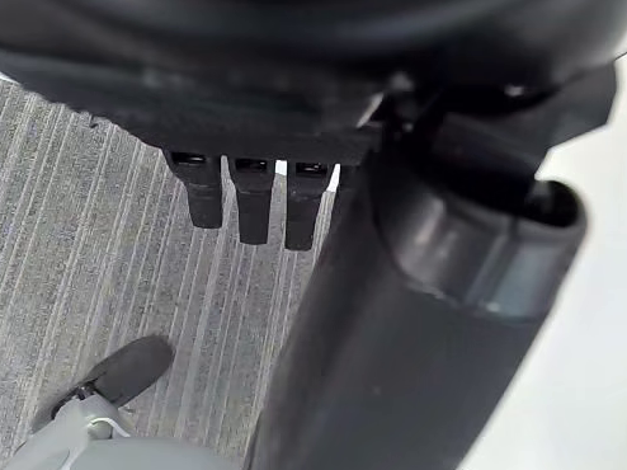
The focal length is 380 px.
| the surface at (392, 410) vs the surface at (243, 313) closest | the surface at (392, 410) |
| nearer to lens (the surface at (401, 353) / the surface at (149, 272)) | the surface at (401, 353) |
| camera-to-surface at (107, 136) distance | 63.0cm |
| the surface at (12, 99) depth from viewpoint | 59.1cm |
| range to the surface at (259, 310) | 65.4cm |
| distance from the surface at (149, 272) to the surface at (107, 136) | 23.6cm |
